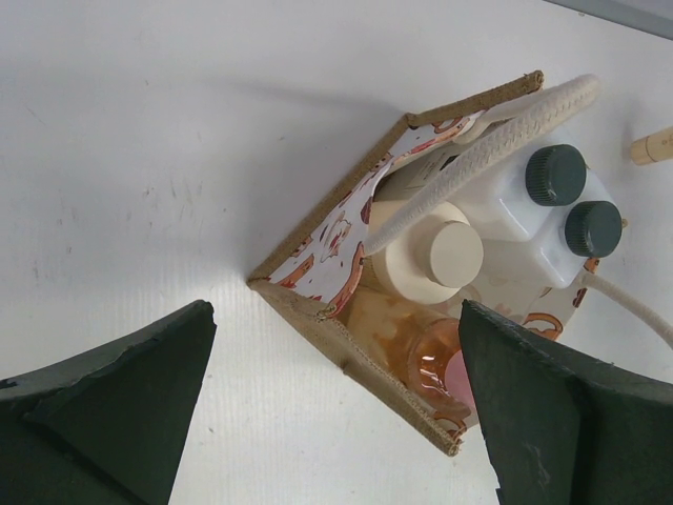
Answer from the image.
Q1. Is the cream bottle at column 426, row 256 on the left or right of the gripper as seen in the photo?
[1] left
[2] right
A1. 2

Q2. How far must I push the gripper forward so the fingertips line up with the cream bottle at column 426, row 256?
[1] 26.1 cm
[2] 7.1 cm
[3] 16.9 cm
[4] 11.0 cm
A2. 2

